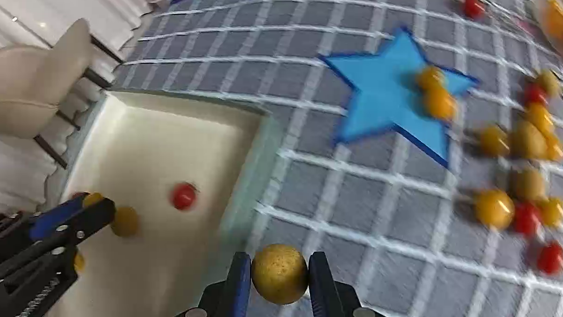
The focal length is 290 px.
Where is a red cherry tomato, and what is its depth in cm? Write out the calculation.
Location: (183, 196)
Endpoints: (177, 209), (190, 183)
Span in the image = sqrt((190 - 177)**2 + (209 - 183)**2) = 29 px
True span ~ 2.1 cm
Distance from the camera = focal length * true span / span in the image = 290 * 2.1 / 29 = 21.0 cm
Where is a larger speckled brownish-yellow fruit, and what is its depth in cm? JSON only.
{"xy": [278, 267], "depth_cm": 11.2}
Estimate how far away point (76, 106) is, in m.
1.210
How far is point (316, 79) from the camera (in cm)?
21.4
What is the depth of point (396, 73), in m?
0.194
